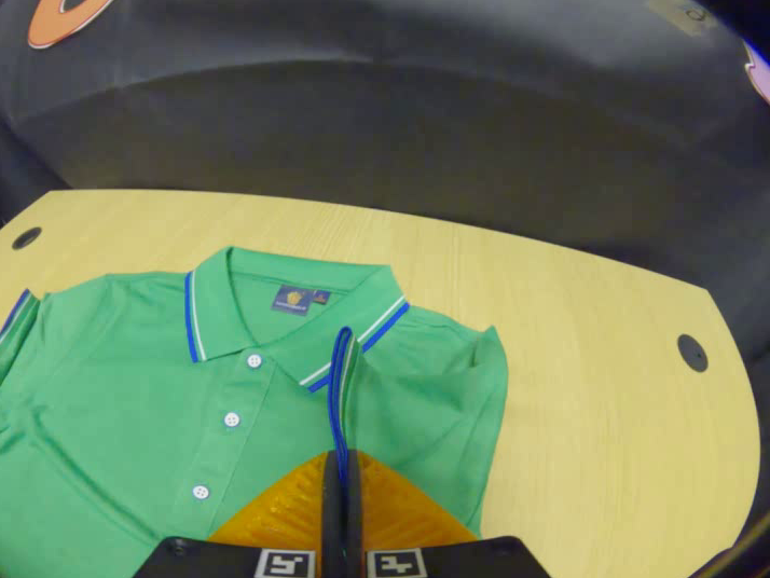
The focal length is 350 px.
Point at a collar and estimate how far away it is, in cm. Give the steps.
Location: (369, 306)
Endpoints: (186, 308), (385, 333)
Apparent size = √((385 − 186)² + (333 − 308)²) = 201 px
Physical size ≈ 14.9 cm
Distance from the camera = focal length × physical size ÷ apparent size = 350 × 14.9 ÷ 201 = 25.9 cm
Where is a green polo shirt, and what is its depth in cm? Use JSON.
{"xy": [153, 376], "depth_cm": 20.1}
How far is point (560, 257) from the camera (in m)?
0.328
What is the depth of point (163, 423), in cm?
17.8
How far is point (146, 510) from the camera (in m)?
0.136
